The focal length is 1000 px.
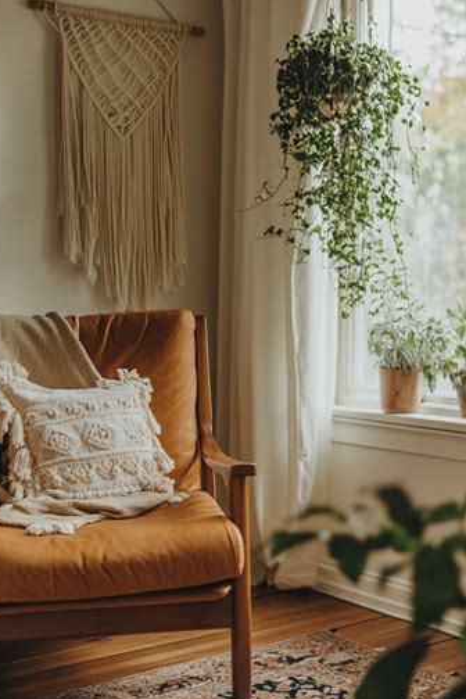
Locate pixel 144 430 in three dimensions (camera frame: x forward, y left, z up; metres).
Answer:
(2.92, 0.26, -0.24)

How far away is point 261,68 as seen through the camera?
353 centimetres

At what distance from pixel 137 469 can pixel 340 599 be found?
100 cm

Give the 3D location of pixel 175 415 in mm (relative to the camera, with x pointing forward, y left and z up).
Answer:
(3055, 176, -201)

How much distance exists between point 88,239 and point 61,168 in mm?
256

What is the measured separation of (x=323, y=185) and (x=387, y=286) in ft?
1.52

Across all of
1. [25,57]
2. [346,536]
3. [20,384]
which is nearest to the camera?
[346,536]

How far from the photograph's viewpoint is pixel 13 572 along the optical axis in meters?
2.31

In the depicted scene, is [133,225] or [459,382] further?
[133,225]

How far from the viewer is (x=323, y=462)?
346 centimetres

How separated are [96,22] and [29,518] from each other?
184 centimetres

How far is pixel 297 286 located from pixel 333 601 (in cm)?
108

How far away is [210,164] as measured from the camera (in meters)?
3.87

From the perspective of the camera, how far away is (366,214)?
10.4 feet

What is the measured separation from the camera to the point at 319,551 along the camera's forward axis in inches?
139

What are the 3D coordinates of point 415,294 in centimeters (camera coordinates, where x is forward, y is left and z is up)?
(338, -62, 19)

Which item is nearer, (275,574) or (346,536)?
(346,536)

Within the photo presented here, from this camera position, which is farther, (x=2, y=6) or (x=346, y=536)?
(x=2, y=6)

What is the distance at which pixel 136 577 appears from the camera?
7.72 feet

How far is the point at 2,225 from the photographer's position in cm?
338

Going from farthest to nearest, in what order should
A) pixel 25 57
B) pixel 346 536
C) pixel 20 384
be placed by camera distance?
1. pixel 25 57
2. pixel 20 384
3. pixel 346 536

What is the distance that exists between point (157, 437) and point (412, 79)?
143 cm

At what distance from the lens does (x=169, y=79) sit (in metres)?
3.71
